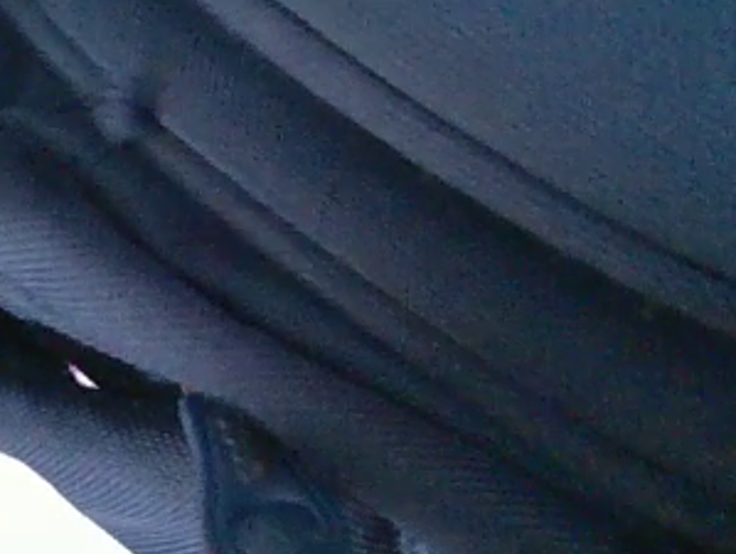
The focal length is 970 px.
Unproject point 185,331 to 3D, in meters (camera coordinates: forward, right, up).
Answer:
(0.104, -0.020, -0.006)

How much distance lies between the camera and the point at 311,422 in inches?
3.86

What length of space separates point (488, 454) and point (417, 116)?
0.106 ft

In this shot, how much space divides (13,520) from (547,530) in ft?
0.549

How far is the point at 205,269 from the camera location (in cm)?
10.6

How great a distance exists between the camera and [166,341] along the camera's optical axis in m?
0.105

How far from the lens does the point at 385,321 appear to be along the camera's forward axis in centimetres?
9.5

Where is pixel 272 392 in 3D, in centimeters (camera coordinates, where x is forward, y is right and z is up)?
(10.0, -1.0, -1.2)

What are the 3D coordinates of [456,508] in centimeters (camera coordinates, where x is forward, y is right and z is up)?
(9.2, 0.8, -2.2)

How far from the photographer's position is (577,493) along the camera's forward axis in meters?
0.090

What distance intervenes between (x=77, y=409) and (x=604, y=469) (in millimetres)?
66

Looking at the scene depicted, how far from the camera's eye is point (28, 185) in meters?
0.113

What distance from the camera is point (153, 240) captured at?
0.108m

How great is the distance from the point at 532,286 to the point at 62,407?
0.213 ft

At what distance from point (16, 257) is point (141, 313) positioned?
0.019m

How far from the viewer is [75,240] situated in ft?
0.358

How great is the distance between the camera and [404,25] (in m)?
0.084
